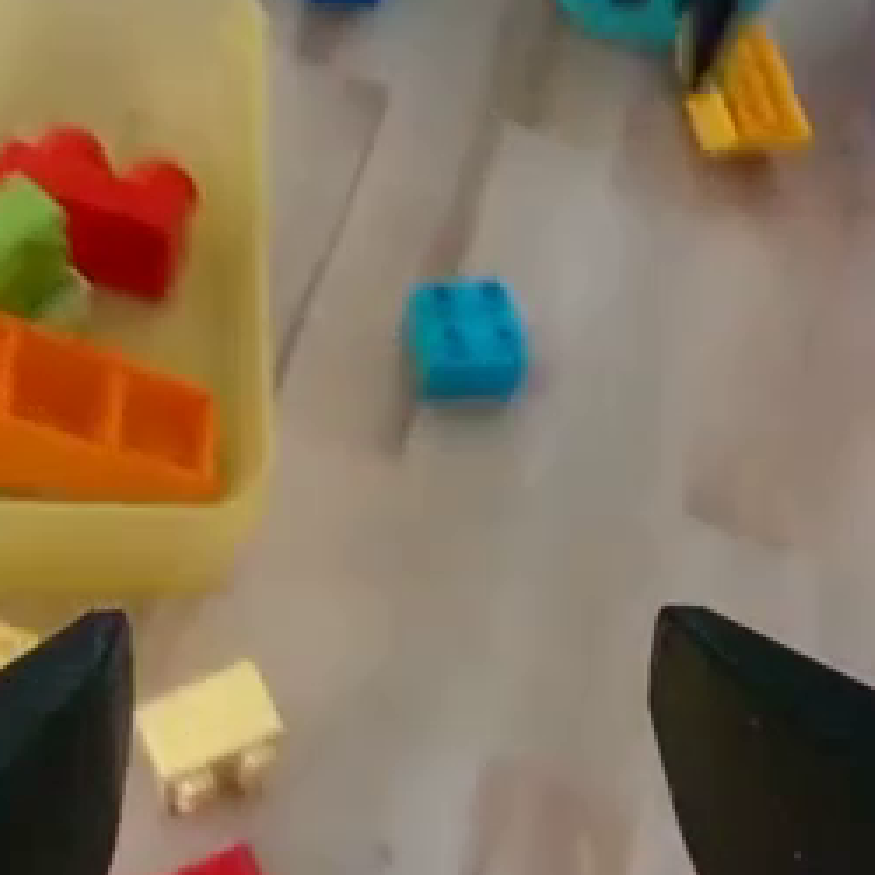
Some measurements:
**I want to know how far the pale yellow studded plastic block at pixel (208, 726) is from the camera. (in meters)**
0.275 meters

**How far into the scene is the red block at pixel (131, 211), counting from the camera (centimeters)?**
34.7 centimeters

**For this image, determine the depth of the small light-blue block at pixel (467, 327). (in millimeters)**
354 millimeters

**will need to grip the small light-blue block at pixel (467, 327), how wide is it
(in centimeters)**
3.6 centimeters

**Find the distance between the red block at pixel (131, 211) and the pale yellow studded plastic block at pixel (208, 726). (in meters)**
0.160 meters

